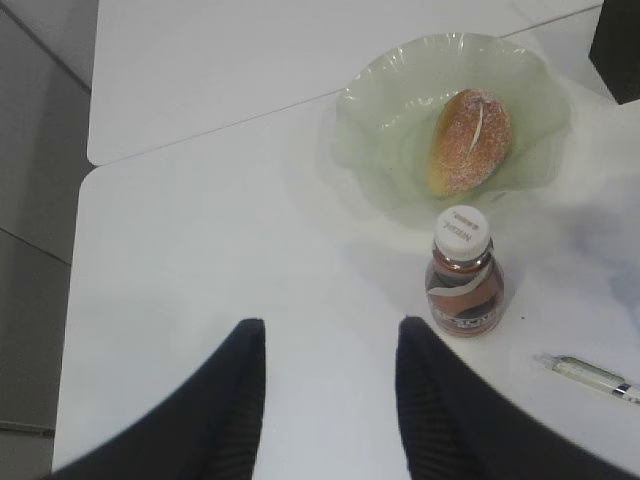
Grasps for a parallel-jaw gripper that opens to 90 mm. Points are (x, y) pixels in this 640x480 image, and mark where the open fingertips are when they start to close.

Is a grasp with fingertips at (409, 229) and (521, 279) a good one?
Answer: Yes

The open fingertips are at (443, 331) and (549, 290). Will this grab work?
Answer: No

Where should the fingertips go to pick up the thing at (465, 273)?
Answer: [[415, 262], [513, 260]]

